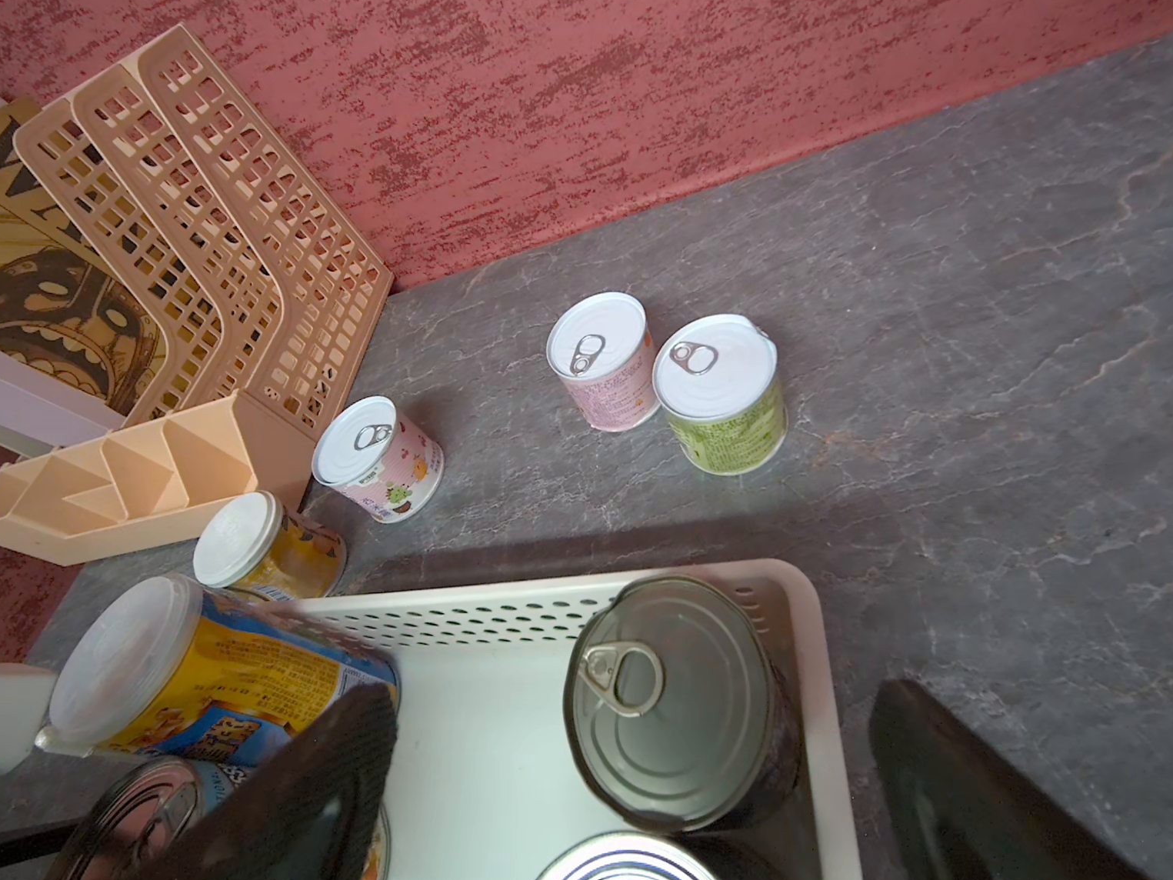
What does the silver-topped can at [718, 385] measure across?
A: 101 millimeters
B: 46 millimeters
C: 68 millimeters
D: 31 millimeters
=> C
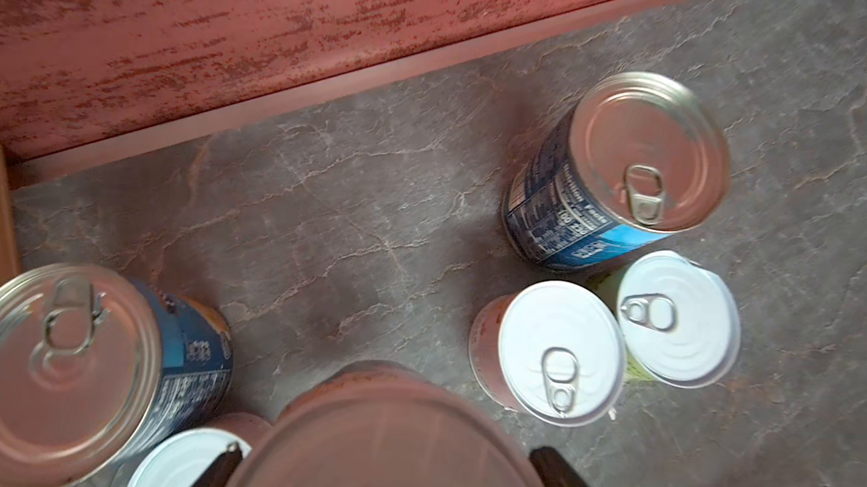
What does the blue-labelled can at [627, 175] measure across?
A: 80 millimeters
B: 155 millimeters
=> A
